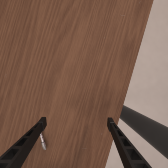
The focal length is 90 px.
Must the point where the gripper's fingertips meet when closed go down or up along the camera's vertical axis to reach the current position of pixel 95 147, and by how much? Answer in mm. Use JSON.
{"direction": "down", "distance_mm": 114}

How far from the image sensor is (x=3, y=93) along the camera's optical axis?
224 millimetres

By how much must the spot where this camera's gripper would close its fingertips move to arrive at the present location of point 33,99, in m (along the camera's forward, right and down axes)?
(0.077, -0.121, -0.024)

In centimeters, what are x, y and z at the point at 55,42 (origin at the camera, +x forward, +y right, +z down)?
(23.1, -7.6, -11.0)

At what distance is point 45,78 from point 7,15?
184mm

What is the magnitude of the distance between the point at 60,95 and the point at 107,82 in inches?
5.35

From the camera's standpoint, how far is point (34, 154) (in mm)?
235

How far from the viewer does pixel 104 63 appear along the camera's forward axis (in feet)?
0.800

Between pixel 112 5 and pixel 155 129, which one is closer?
pixel 112 5

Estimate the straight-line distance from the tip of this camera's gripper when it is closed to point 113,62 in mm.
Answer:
182

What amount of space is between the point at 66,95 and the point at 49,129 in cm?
10.2

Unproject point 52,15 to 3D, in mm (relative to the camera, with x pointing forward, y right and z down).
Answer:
(229, -82, -179)

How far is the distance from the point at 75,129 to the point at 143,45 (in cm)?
143.6

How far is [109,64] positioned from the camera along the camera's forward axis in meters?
0.245

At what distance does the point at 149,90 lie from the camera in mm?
1223

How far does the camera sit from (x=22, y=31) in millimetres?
224

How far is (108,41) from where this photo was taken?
243 millimetres

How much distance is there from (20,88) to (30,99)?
37 mm

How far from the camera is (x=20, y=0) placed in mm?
222

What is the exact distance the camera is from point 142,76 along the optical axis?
3.967 feet

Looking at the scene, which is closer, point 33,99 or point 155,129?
point 33,99

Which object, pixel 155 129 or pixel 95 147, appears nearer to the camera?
pixel 95 147

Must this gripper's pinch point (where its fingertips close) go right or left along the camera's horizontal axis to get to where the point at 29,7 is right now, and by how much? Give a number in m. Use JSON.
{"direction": "left", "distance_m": 0.127}

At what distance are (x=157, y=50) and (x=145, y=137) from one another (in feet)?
4.471

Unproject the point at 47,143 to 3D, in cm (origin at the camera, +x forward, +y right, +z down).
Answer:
(23.7, -9.8, 16.2)
